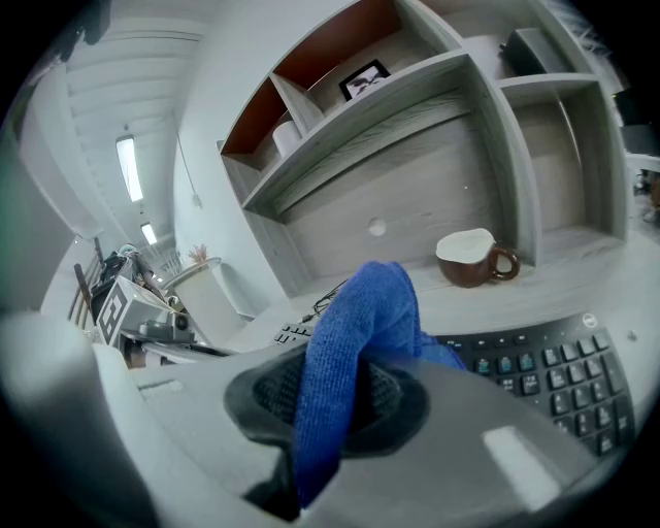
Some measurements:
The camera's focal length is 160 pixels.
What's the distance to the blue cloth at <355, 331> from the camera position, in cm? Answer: 7.8 cm
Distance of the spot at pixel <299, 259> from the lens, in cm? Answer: 58.3 cm
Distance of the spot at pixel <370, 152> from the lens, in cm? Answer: 30.5 cm
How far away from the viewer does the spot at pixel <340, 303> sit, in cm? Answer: 8.8 cm
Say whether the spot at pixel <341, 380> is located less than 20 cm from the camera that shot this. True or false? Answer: true
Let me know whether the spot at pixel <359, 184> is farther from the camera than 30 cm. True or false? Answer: true
